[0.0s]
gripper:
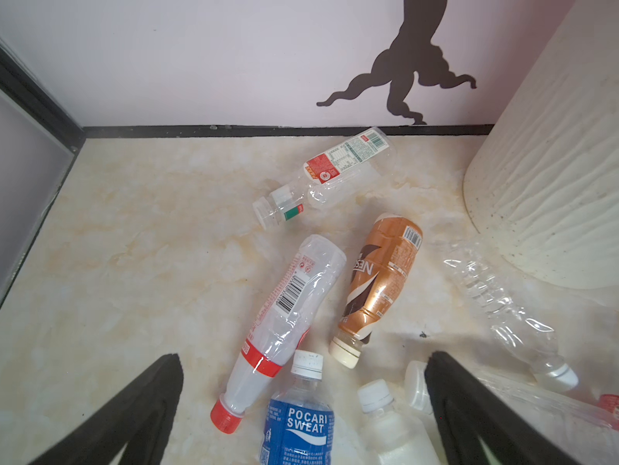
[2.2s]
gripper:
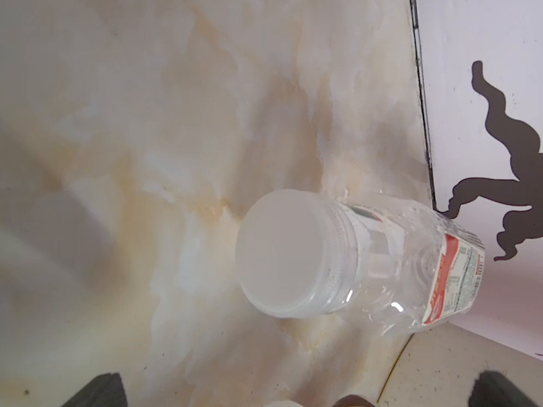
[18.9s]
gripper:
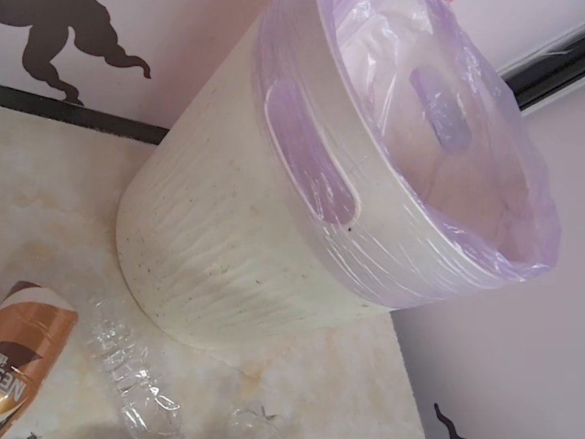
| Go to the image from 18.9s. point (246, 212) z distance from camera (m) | 0.309 |
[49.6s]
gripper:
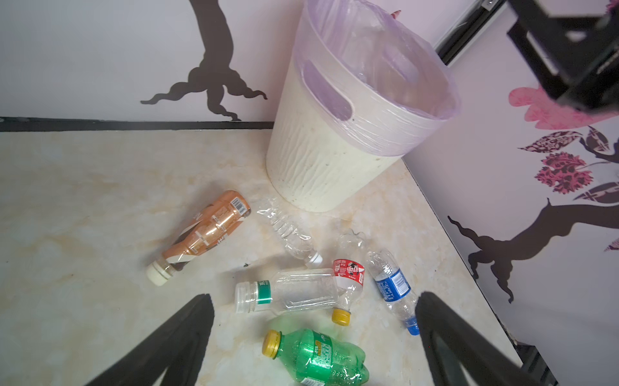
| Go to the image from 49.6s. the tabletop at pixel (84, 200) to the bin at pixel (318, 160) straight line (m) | 0.364 |
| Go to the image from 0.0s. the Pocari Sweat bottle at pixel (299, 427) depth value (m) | 0.225 |
